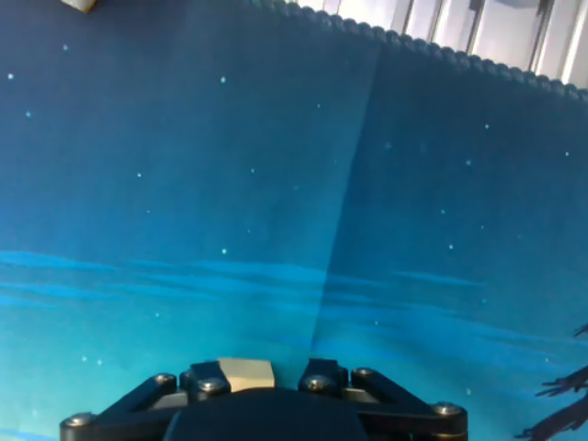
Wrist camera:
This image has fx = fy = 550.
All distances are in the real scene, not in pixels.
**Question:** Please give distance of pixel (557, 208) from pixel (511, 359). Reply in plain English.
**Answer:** The direct distance between pixel (557, 208) and pixel (511, 359) works out to 3.6 inches.

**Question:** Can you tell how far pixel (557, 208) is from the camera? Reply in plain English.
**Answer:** The distance from the camera to pixel (557, 208) comes out to 12.9 inches.

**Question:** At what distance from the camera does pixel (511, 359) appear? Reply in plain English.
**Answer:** The image puts pixel (511, 359) at a depth of 13.0 inches.

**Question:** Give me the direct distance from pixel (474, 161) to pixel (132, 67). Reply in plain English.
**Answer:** The actual distance between pixel (474, 161) and pixel (132, 67) is close to 7.7 inches.

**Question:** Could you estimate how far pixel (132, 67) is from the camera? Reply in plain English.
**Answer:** The depth of pixel (132, 67) is 11.6 inches.

